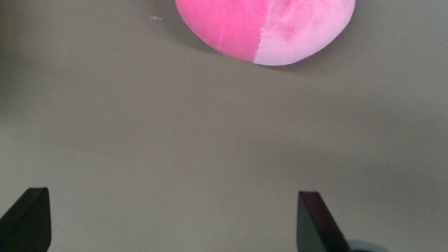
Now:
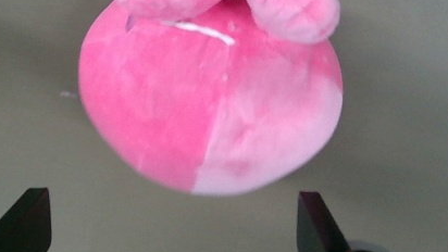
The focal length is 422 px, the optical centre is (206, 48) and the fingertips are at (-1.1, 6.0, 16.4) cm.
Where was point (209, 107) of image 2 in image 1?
out of view
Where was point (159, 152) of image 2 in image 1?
[235, 20]
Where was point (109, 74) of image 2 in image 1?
out of view
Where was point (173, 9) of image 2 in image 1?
out of view
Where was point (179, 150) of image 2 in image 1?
[250, 15]
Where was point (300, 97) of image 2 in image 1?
out of view
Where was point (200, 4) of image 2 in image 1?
out of view
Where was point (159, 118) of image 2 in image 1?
out of view
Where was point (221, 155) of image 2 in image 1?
[276, 18]
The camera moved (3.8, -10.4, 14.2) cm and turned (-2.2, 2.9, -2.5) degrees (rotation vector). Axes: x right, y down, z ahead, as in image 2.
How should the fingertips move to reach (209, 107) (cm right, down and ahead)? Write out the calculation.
Match in image 1: out of view, so can't triangulate
Depth by eye ~ 23.6 cm
Right of the camera = (x - centre x) * depth / focal length = (209 - 206) * 23.6 / 422 = 0.2 cm
Down from the camera = (y - centre y) * depth / focal length = (107 - 48) * 23.6 / 422 = 3.3 cm
Offset = (right, down, depth) - fingertips = (0.2, 3.3, 23.6) - (-1.1, 6.0, 16.4) = (1.3, -2.7, 7.2) cm
Between the fingers? no
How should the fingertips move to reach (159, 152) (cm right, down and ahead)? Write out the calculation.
Match in image 1: (235, 20)
Lens distortion: small
Without the rotation = (235, 20) rotated by (2.2, -2.9, 2.5) degrees = (215, 5)
Shift in y = 5 - 152 = -147 px
Pixels from centre = 5 - 48 = -43 px
Depth = (focal length * move down - pixels from centre * move ahead) / shift = (422 * (-10.4) - (-43) * 14.2) / (-147) = (-4388.8 - (-610.6)) / (-147) = -3778.2 / (-147) = 25.7 cm
Right of the camera = (x - centre x) * depth / focal length = (159 - 206) * 25.7 / 422 = -2.9 cm
Down from the camera = (y - centre y) * depth / focal length = (152 - 48) * 25.7 / 422 = 6.3 cm
Offset = (right, down, depth) - fingertips = (-2.9, 6.3, 25.7) - (-1.1, 6.0, 16.4) = (-1.8, 0.3, 9.3) cm
Between the fingers? no
